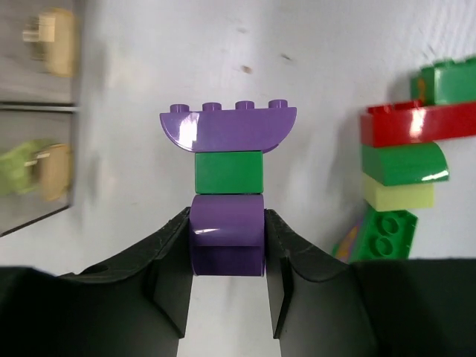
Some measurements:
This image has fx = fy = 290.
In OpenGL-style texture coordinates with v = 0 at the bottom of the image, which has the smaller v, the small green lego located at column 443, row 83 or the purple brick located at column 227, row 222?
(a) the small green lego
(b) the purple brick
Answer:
b
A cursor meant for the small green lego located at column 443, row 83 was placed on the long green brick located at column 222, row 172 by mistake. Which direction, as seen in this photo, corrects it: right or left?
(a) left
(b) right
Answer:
b
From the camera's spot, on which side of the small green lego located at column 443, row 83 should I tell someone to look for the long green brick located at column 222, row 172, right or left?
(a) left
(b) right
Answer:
a
